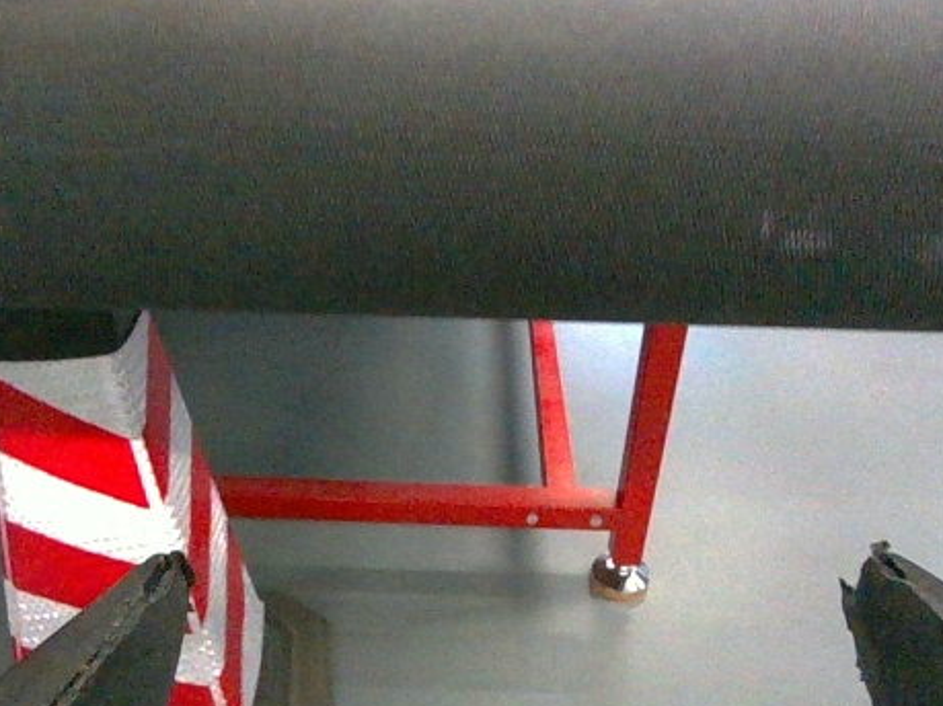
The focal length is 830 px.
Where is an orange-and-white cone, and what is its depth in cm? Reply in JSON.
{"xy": [103, 485], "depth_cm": 65.2}
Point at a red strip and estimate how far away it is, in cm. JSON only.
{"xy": [58, 444], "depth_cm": 63.4}
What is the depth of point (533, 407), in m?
1.490
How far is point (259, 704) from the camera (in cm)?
88.0
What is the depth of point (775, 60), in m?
0.191
